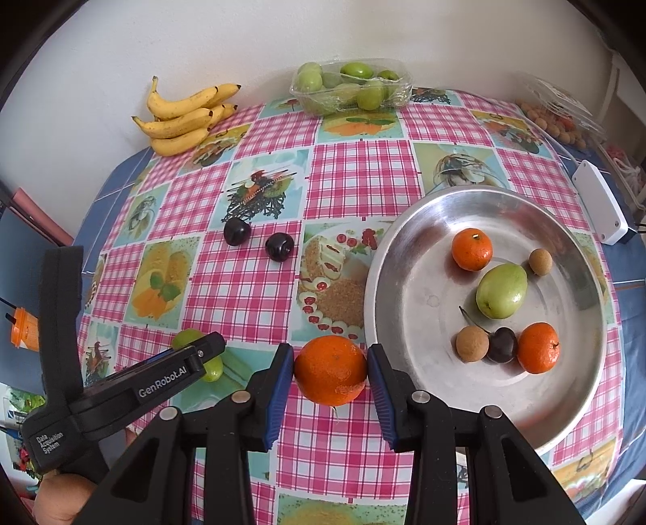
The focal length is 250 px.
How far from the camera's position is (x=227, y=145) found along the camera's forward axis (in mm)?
343

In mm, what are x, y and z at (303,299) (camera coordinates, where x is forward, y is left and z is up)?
(214, 21, -12)

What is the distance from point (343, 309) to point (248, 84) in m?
0.475

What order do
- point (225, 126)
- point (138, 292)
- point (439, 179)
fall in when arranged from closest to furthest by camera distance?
1. point (439, 179)
2. point (138, 292)
3. point (225, 126)

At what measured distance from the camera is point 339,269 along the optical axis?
0.717ft

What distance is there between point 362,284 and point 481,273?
0.359 ft

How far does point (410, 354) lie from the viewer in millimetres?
177

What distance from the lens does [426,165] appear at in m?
0.247

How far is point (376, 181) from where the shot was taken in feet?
0.820

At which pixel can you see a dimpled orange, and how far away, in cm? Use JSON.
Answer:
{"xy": [330, 370], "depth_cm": 11.3}

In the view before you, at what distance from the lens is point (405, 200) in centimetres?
23.4

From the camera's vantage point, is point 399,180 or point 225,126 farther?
point 225,126

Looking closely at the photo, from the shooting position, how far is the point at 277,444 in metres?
0.167

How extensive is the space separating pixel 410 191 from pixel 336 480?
27.7cm

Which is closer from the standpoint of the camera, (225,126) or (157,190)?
(157,190)

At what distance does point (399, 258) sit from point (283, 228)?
12.3 centimetres

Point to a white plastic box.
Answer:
(600, 206)

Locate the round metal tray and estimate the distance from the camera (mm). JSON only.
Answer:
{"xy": [404, 315], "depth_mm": 189}

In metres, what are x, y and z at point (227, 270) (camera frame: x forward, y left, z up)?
(0.243, 0.104, 0.015)

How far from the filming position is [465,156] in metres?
0.244
